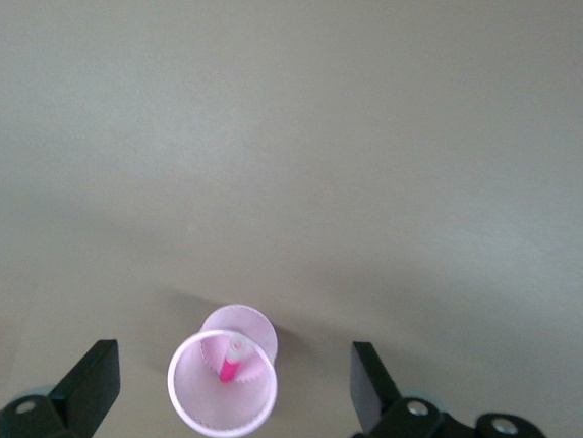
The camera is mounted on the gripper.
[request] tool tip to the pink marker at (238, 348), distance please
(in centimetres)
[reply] 15.9
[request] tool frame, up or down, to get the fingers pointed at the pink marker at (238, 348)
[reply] down
